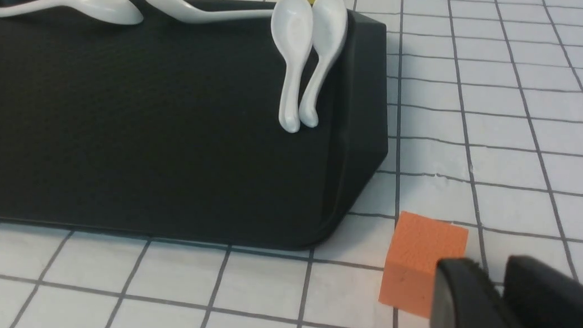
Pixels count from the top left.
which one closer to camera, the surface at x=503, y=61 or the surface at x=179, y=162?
surface at x=179, y=162

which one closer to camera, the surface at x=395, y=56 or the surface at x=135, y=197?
surface at x=135, y=197

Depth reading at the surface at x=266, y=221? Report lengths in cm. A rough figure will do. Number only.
31

